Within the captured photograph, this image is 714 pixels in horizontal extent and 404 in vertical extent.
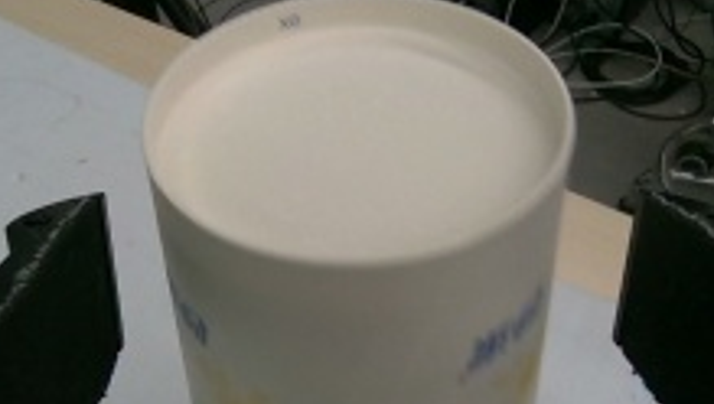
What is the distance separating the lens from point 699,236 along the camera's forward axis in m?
0.096

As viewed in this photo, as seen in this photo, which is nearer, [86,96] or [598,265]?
[598,265]

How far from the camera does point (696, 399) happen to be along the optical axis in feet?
0.310

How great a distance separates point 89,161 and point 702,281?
334mm

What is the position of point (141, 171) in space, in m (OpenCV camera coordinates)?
(-0.111, -0.016, 0.363)

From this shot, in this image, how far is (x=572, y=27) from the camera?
1.608m

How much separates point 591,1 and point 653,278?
5.333 ft

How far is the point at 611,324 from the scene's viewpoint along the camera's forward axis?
0.954 ft

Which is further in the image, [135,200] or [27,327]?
[135,200]

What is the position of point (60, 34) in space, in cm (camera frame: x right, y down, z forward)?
(-20.7, -11.6, 49.4)

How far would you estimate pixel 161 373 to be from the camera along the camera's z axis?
10.79 inches

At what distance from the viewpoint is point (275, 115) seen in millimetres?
115

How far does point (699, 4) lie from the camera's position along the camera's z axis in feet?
5.663

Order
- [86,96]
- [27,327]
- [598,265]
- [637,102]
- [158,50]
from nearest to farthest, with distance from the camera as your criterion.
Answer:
[27,327] → [598,265] → [86,96] → [158,50] → [637,102]

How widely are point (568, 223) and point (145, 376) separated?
20.9 centimetres

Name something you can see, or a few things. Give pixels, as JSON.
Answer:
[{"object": "top cup", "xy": [363, 311]}]

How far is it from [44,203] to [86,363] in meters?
0.283

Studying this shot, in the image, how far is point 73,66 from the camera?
0.433 meters
